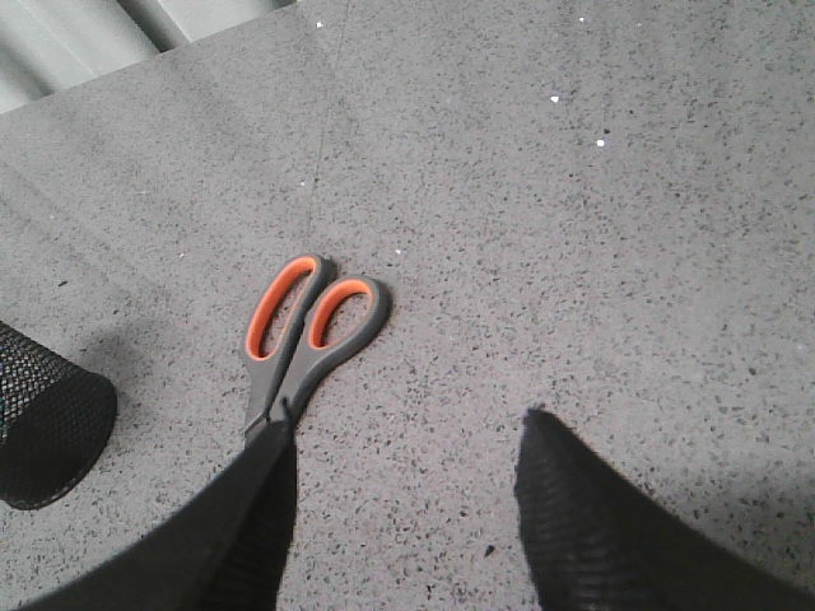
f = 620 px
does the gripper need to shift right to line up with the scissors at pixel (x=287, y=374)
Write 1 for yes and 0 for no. 0
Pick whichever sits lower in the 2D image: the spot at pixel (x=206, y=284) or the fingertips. The fingertips are lower in the 2D image.
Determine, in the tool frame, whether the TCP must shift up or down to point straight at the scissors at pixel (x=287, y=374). Move the gripper down.
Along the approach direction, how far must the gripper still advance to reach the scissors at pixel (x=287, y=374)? 7.0 in or so.
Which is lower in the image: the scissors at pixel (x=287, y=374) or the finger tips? The finger tips are lower in the image.
